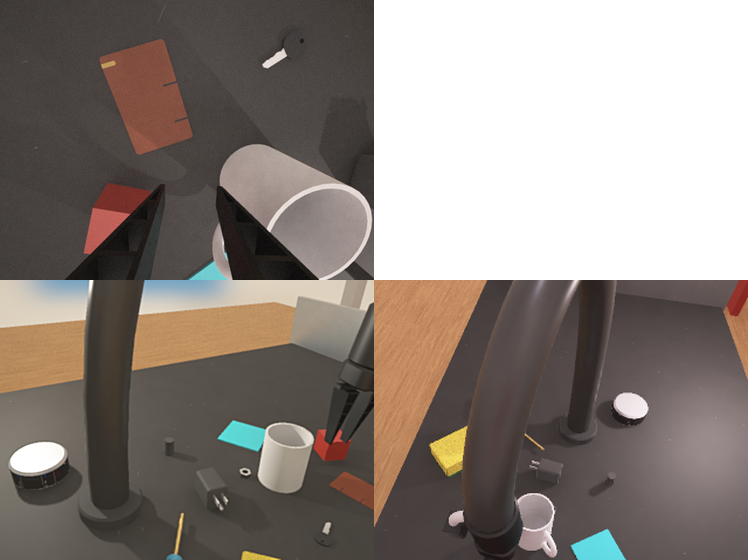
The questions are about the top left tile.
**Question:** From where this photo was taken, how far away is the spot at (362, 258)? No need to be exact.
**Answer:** 0.24 m

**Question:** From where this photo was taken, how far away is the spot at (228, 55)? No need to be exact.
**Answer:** 0.16 m

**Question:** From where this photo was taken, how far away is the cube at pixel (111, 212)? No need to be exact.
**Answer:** 0.14 m

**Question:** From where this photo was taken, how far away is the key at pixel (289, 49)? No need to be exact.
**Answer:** 0.17 m

